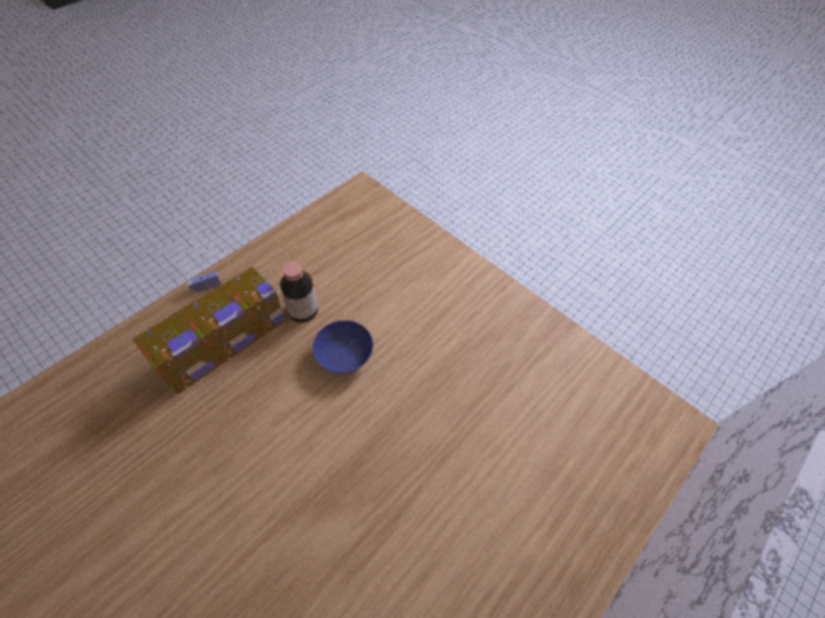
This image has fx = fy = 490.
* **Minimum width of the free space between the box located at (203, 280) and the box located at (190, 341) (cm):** 7.8 cm
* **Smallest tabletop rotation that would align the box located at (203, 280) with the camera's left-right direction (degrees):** 28 degrees
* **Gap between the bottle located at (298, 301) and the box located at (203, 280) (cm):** 13.8 cm
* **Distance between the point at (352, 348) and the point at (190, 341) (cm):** 25.3 cm
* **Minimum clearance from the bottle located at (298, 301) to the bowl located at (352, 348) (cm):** 4.4 cm
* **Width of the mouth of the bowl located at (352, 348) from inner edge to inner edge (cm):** 9.7 cm
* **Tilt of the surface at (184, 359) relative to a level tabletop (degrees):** 89 degrees
